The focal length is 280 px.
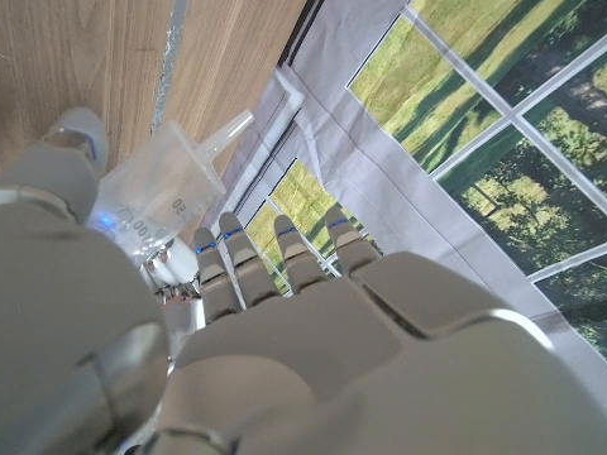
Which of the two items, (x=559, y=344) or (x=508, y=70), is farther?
(x=559, y=344)

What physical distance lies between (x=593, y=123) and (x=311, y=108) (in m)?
0.356

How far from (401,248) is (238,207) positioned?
386 mm

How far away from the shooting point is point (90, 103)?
0.263m

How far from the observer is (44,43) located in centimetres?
19.8

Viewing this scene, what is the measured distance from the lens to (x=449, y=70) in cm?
41.2

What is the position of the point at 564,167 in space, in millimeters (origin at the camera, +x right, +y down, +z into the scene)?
(316, -68, 408)

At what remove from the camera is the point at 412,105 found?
0.448m

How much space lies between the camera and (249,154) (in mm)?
629

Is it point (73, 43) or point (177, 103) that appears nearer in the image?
point (73, 43)

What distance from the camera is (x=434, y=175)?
47.4 centimetres

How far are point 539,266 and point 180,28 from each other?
1.815 feet

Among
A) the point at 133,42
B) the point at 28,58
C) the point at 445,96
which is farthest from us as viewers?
the point at 445,96

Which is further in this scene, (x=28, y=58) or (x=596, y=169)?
(x=596, y=169)

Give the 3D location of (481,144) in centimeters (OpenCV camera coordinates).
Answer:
(23.6, -10.3, 43.1)

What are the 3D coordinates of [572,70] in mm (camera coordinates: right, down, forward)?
(288, -158, 365)

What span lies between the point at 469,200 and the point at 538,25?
0.198 meters

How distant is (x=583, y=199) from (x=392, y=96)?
0.863 feet

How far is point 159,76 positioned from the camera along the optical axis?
0.315 meters

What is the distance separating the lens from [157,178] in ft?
0.467

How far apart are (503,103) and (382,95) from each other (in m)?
0.149

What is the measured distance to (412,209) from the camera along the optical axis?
510mm

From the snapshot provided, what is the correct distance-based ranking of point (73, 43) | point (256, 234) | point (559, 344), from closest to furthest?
1. point (73, 43)
2. point (559, 344)
3. point (256, 234)
